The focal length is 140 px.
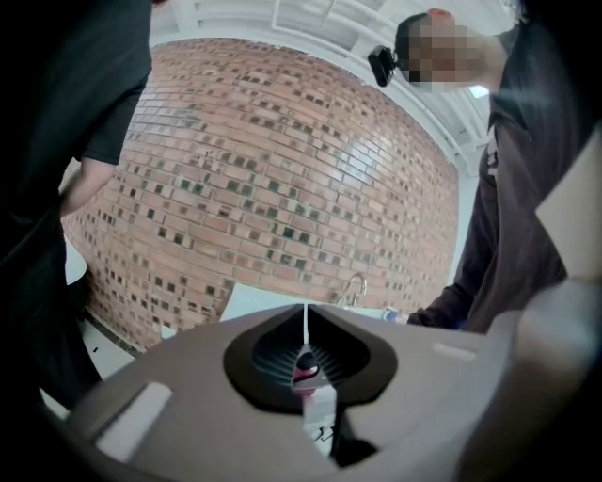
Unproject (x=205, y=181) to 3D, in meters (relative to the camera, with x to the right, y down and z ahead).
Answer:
(-0.432, -0.249, 0.535)

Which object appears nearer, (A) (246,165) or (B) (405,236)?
(A) (246,165)

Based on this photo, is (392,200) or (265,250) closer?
(265,250)

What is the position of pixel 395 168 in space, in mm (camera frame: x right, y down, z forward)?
(612, -451, 788)

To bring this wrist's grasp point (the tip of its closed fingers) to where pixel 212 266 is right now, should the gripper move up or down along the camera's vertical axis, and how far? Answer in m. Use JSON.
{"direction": "down", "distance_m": 0.079}

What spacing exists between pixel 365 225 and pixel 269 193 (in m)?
0.527

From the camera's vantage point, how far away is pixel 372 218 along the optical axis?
752 millimetres

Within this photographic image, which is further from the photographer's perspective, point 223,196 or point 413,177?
point 413,177

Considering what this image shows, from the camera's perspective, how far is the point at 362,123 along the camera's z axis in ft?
2.344

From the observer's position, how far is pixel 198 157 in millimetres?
517

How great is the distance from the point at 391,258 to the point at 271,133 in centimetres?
98.3

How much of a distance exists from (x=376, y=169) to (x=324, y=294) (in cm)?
77.5

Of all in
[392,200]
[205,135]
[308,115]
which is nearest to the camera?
[205,135]

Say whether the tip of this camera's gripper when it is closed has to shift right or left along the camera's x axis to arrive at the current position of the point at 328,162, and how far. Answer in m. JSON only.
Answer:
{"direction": "right", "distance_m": 0.124}

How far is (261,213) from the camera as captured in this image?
606mm

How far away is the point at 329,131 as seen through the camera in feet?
2.177

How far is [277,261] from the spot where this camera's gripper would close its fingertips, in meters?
0.542

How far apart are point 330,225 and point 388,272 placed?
1.680ft

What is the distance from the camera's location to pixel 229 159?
555 millimetres

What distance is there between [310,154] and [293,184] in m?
0.184

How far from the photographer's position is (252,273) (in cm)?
60.9

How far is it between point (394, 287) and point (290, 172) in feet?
3.137

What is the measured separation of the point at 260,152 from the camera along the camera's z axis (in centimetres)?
58.6

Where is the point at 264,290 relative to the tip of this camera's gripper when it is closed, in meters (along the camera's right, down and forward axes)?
(-0.185, 0.195, 0.516)

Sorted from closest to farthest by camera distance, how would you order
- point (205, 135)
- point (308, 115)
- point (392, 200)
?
1. point (205, 135)
2. point (308, 115)
3. point (392, 200)

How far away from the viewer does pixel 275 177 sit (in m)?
0.611

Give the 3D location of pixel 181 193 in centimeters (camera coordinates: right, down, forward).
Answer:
(-54.8, -19.7, 50.9)
